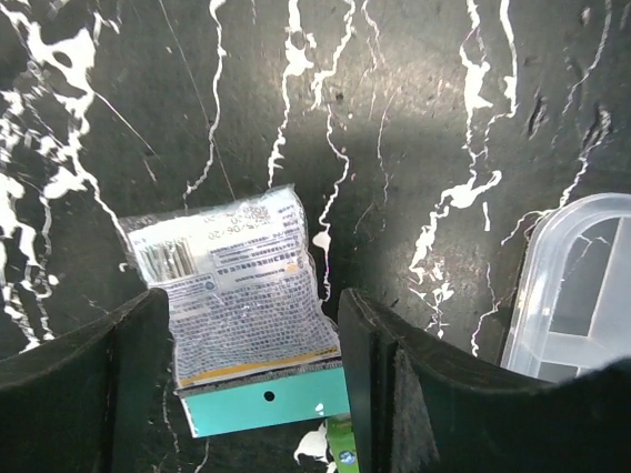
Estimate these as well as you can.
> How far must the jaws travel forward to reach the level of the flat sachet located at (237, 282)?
The flat sachet located at (237, 282) is 1.7 centimeters ahead.
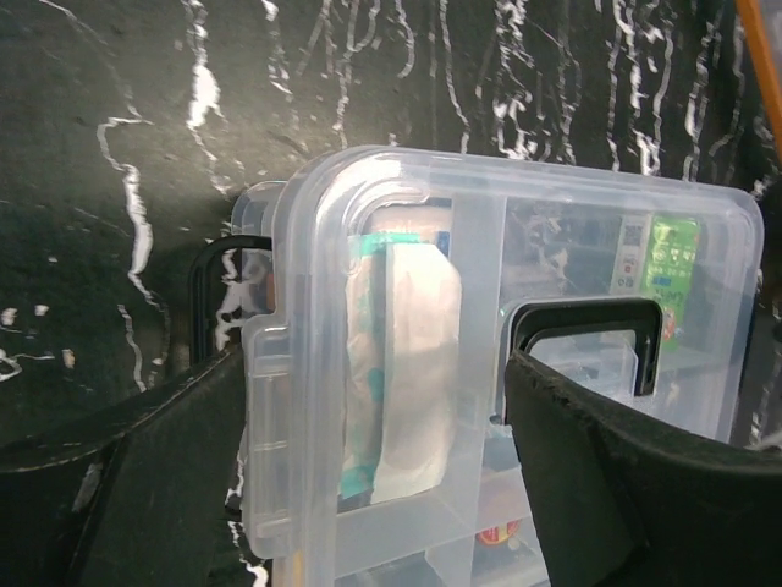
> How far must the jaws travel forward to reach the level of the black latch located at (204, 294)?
The black latch located at (204, 294) is 7.0 centimeters ahead.
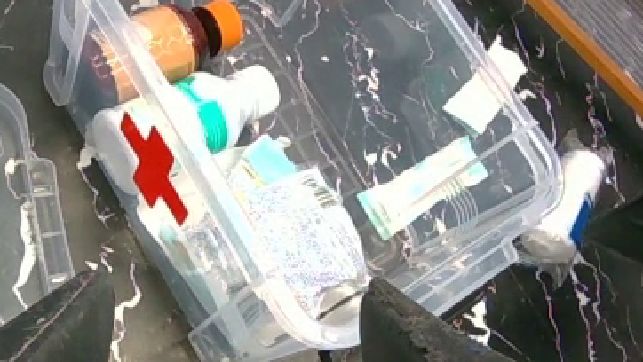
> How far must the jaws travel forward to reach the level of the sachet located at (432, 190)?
The sachet located at (432, 190) is 17.8 centimeters ahead.
